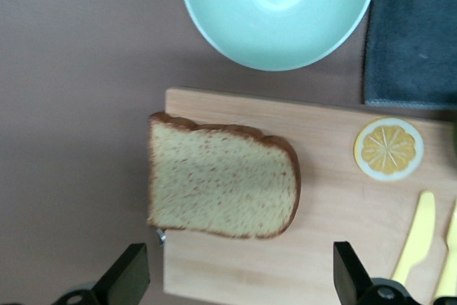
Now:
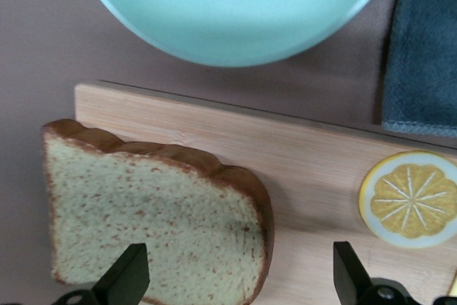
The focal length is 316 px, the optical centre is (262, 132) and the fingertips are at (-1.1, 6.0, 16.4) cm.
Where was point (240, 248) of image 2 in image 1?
[280, 187]
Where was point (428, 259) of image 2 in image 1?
[400, 188]
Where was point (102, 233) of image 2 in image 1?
[186, 187]
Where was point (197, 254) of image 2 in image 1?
[251, 195]
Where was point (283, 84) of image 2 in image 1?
[301, 81]
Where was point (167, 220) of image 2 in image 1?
[232, 172]
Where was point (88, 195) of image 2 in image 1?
[178, 160]
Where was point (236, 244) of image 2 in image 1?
[277, 185]
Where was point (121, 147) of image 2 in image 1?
[201, 127]
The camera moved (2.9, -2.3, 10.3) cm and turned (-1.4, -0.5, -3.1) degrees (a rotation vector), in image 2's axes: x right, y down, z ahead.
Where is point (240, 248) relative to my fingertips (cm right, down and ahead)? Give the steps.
In image 1: (280, 187)
Lens distortion: small
Without the rotation = (280, 187) rotated by (1.4, 0.5, 3.1) degrees = (280, 180)
Shift in y = 180 - 248 = -68 px
Pixels from centre = 180 - 132 = 48 px
Depth = (focal length · move down - pixels from centre · move ahead) / shift = (316 · (-2.3) - 48 · 10.3) / (-68) = (-726.8 - 494.4) / (-68) = -1221.2 / (-68) = 18.0 cm
Right of the camera = (x - centre x) · depth / focal length = (240 - 262) · 18.0 / 316 = -1.3 cm
Down from the camera = (y - centre y) · depth / focal length = (248 - 132) · 18.0 / 316 = 6.6 cm
From the fingertips = (right, down, depth) - fingertips = (-1.3, 6.6, 18.0) - (-1.1, 6.0, 16.4) = (-0.2, 0.6, 1.6) cm
Is that point where the fingertips would close? maybe
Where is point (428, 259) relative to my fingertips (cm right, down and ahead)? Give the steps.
In image 1: (400, 188)
Lens distortion: small
Without the rotation = (400, 188) rotated by (1.4, 0.5, 3.1) degrees = (400, 188)
Shift in y = 188 - 259 = -71 px
Pixels from centre = 188 - 132 = 56 px
Depth = (focal length · move down - pixels from centre · move ahead) / shift = (316 · (-2.3) - 56 · 10.3) / (-71) = (-726.8 - 576.8) / (-71) = -1303.6 / (-71) = 18.4 cm
Right of the camera ≈ 9.9 cm
Down from the camera ≈ 7.5 cm
From the fingertips = (right, down, depth) - fingertips = (9.9, 7.5, 18.4) - (-1.1, 6.0, 16.4) = (11.0, 1.5, 2.0) cm
Is that point where the fingertips would close? no
